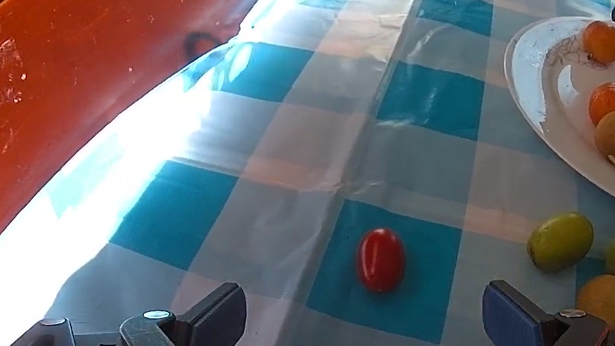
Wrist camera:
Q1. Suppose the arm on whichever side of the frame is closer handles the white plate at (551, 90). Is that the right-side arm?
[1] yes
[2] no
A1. 1

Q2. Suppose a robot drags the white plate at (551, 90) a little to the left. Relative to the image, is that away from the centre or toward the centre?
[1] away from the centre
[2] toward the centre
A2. 2

